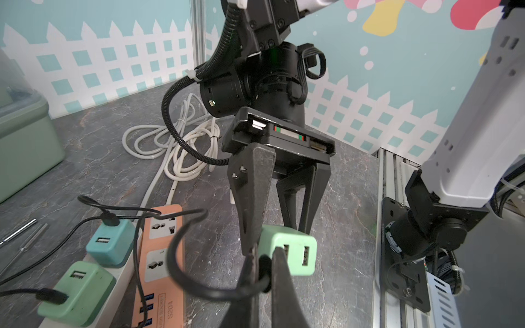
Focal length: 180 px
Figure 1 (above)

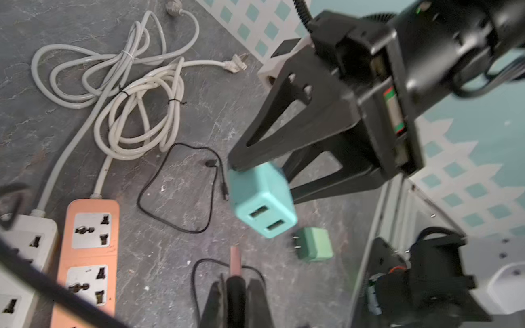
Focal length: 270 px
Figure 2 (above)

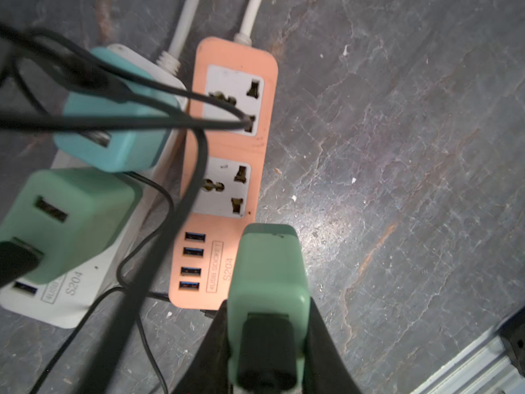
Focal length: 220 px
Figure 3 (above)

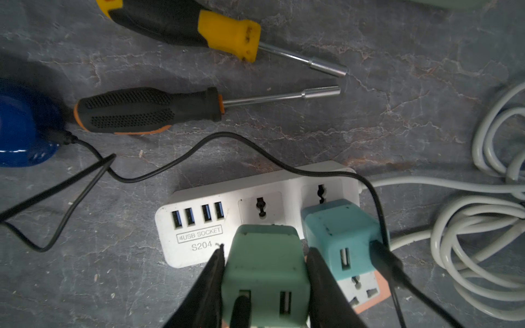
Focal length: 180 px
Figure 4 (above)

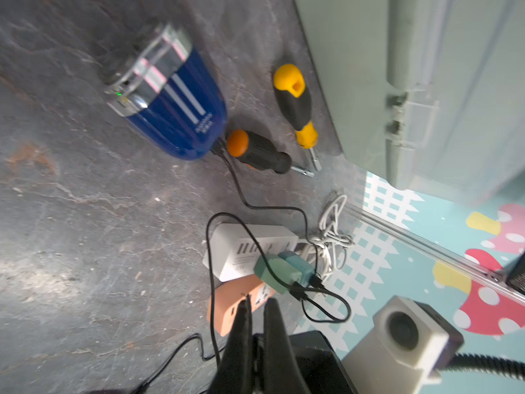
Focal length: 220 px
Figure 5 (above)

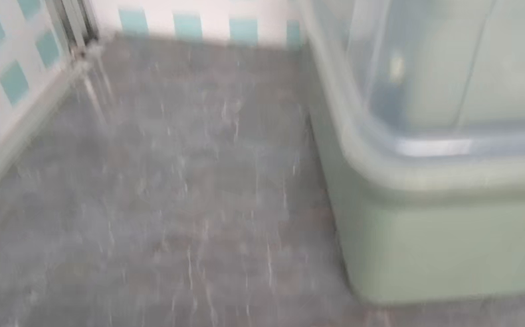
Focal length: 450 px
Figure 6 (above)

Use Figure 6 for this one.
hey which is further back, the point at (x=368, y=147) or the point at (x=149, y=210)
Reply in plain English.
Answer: The point at (x=149, y=210), by depth.
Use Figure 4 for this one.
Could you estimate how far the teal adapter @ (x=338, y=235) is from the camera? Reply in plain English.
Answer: Its depth is about 10.4 cm.
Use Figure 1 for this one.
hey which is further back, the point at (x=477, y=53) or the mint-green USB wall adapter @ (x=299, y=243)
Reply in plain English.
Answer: The farther one is the point at (x=477, y=53).
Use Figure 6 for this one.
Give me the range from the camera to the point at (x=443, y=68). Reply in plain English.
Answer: I'd say 13.0 cm.
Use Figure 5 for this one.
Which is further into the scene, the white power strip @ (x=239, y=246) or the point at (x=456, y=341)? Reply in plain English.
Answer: The white power strip @ (x=239, y=246) is the more distant one.
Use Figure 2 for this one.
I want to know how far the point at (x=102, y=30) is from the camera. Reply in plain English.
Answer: The camera is 42.4 cm from the point at (x=102, y=30).
